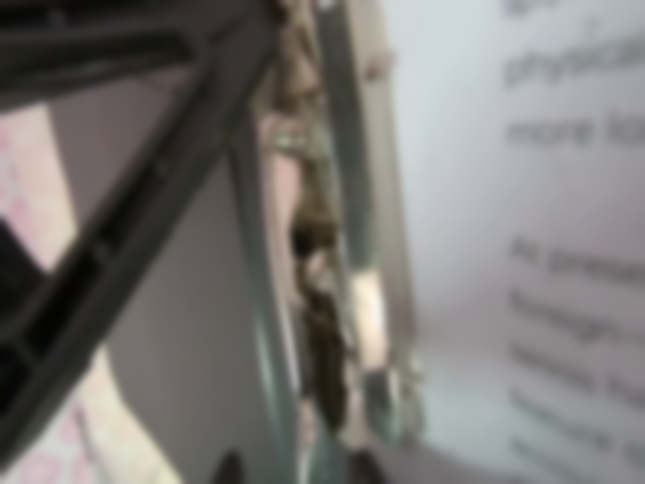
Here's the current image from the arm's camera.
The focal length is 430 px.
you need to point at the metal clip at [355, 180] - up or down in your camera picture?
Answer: Up
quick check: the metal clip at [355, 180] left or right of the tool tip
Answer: Right
